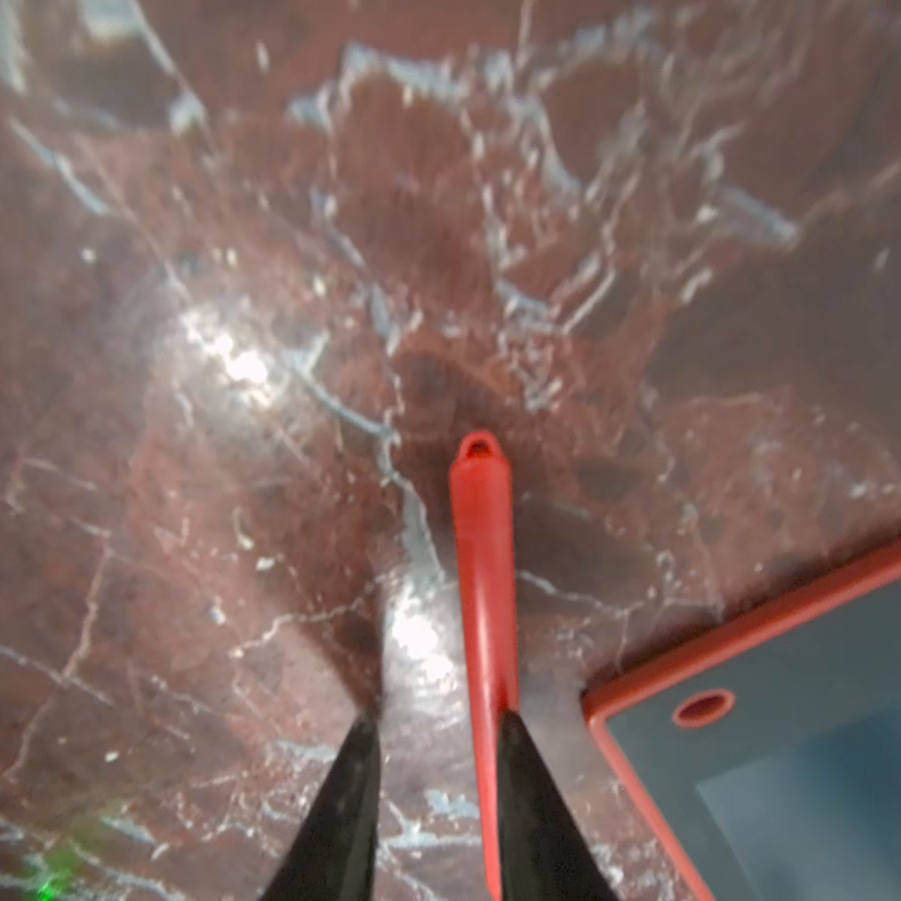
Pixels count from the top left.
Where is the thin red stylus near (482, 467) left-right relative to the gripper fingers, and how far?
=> For the fingers to line up with the thin red stylus near (482, 467), the hand should shift 0.3 in right.
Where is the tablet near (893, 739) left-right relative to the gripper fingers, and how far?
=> For the fingers to line up with the tablet near (893, 739), the hand should shift 3.5 in right.
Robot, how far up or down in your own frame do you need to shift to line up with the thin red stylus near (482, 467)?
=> The up/down offset of the thin red stylus near (482, 467) from the tool axis, in the gripper frame, is 2.0 in up.
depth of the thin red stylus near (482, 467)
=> The distance from the camera to the thin red stylus near (482, 467) is 3.0 in.
